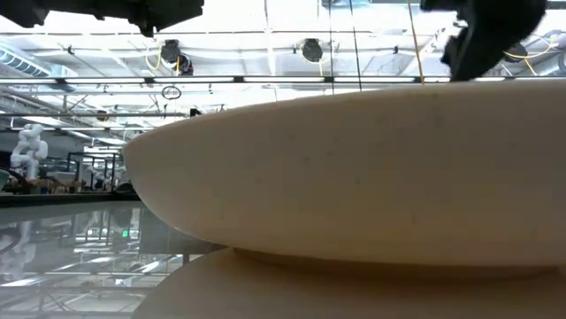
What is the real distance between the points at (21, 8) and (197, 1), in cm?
21.5
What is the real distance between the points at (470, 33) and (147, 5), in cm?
41.9
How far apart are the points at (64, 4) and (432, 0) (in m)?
0.45
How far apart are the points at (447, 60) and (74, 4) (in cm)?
48.9
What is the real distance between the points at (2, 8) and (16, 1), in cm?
3.8
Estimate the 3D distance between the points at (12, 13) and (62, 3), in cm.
7.4
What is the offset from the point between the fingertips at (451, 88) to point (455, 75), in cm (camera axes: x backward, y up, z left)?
1.5, 0.8, 0.5
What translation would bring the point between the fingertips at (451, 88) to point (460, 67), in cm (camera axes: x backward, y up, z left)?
1.7, 1.5, 0.2
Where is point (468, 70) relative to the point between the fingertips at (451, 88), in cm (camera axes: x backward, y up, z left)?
1.9, 1.2, -0.4
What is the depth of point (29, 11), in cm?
35.1
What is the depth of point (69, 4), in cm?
37.1
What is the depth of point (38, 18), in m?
0.36
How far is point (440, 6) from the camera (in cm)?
32.6
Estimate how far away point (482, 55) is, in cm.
26.3
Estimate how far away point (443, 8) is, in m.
0.33
